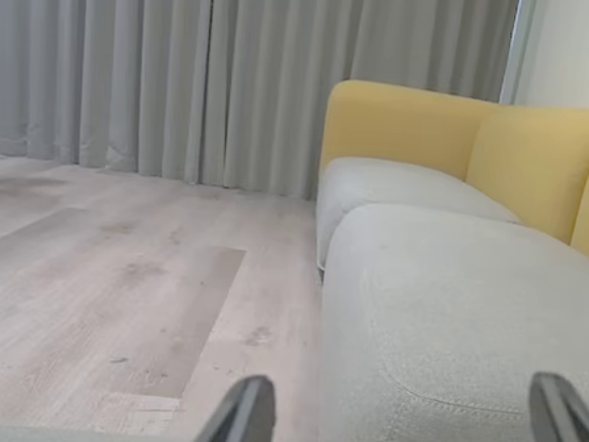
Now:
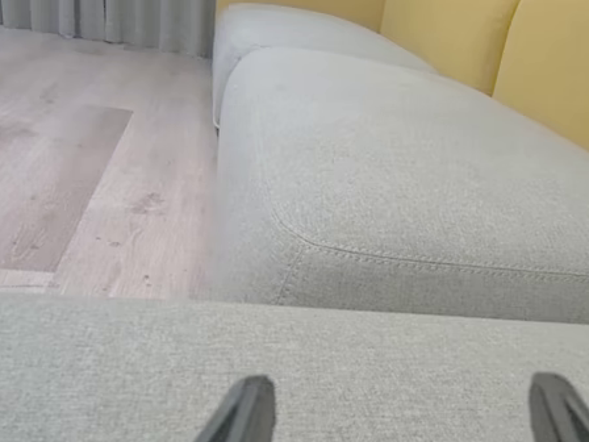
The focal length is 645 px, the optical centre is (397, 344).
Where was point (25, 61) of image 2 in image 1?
[156, 205]
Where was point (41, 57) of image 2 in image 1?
[169, 202]
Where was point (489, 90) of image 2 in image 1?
[567, 238]
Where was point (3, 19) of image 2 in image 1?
[138, 168]
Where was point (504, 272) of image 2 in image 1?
hidden
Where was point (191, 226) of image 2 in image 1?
[295, 358]
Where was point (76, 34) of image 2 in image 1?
[199, 181]
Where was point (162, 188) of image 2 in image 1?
[270, 322]
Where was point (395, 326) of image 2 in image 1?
out of view
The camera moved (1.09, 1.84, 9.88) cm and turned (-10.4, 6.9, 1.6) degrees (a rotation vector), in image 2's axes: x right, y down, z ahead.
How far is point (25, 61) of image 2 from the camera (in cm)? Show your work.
Match in image 1: (156, 205)
Lens distortion: too large to triangulate
Estimated depth ~ 234.5 cm
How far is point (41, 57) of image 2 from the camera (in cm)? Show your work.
Match in image 1: (169, 202)
Lens distortion: too large to triangulate
Estimated depth ~ 244.0 cm
